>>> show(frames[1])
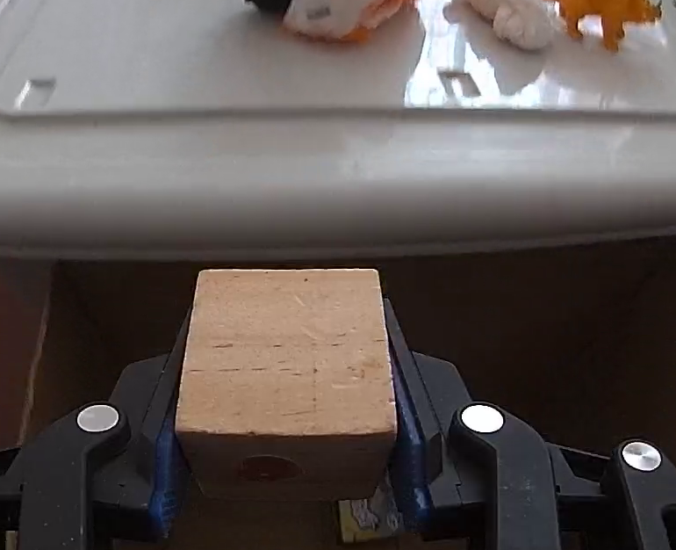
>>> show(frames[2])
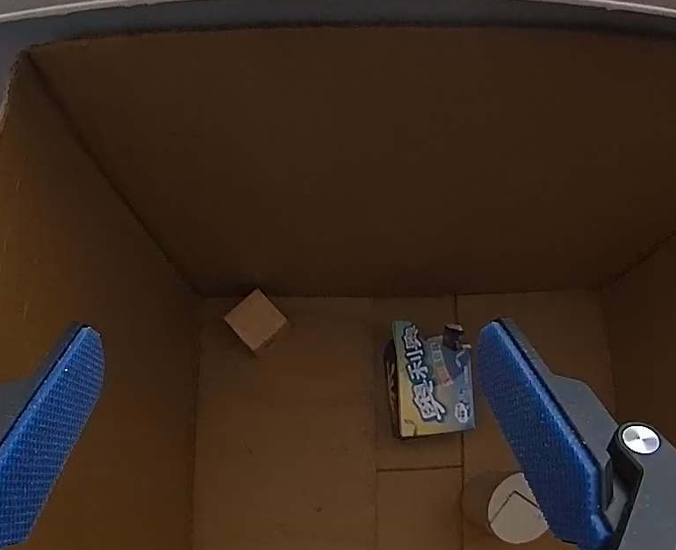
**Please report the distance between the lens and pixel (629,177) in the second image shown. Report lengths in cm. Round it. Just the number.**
24

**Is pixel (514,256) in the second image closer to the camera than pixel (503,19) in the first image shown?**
no

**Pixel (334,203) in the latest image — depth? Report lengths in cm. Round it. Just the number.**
27

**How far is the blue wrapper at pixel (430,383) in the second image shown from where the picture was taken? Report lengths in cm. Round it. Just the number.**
37

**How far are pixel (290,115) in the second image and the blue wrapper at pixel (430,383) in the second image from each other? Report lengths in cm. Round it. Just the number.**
24

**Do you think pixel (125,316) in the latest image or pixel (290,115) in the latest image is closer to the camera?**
pixel (290,115) in the latest image

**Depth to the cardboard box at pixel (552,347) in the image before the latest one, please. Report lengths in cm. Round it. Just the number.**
38

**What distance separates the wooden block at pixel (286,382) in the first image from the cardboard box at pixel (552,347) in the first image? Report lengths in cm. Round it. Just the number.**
34

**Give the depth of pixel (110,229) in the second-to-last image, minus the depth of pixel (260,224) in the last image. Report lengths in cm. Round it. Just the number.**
-9

